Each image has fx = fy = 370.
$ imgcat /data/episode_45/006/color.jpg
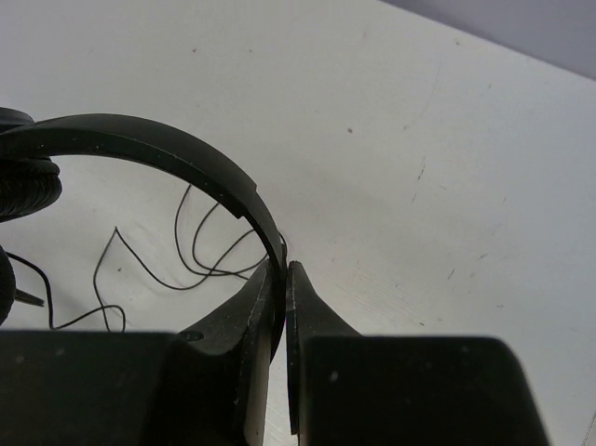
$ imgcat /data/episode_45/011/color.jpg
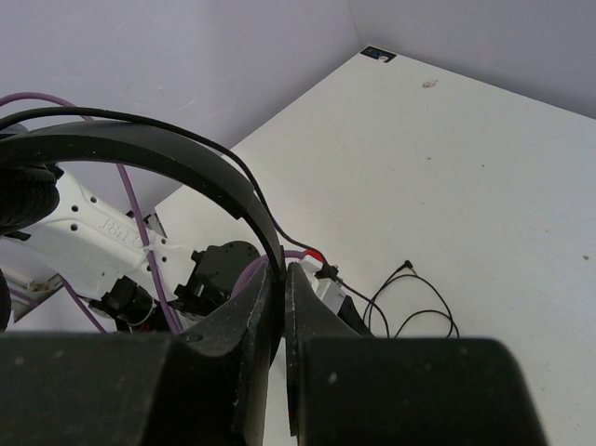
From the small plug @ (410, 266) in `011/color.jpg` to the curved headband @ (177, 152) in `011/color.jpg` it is 487 mm.
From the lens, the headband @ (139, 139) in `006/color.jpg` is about 105 mm away.
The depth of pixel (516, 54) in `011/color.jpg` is 623 mm.
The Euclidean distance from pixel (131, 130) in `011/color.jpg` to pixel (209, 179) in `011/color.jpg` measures 29 mm.
